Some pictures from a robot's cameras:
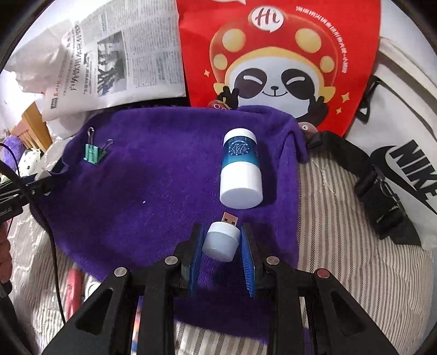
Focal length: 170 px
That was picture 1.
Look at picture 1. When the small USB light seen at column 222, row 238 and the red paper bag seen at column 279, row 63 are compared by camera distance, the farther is the red paper bag.
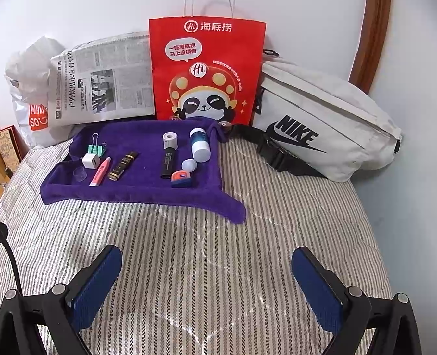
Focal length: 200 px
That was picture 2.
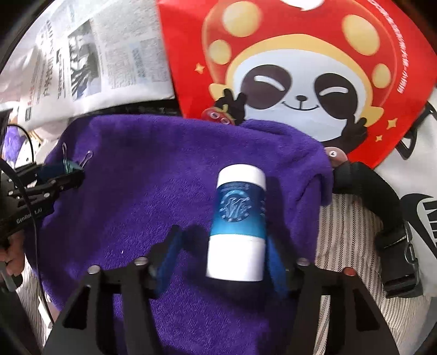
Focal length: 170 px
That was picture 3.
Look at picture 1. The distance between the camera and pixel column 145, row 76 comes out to 0.183 m.
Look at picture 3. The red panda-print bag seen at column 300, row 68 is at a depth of 0.084 m.
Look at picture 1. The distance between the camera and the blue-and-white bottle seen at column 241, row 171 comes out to 0.130 m.
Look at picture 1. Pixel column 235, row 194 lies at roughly 0.129 m from the camera.
